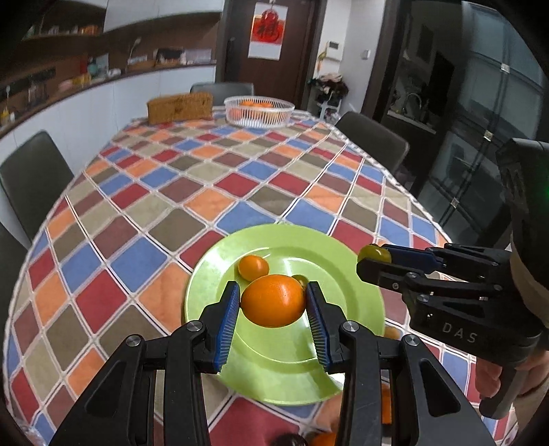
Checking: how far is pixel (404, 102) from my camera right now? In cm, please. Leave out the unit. 194.9
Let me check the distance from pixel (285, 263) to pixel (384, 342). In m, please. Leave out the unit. 0.193
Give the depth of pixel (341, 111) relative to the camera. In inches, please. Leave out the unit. 71.4
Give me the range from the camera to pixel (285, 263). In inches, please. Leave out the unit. 10.3
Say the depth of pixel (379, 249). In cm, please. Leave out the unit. 14.7
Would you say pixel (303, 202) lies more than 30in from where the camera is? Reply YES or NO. NO
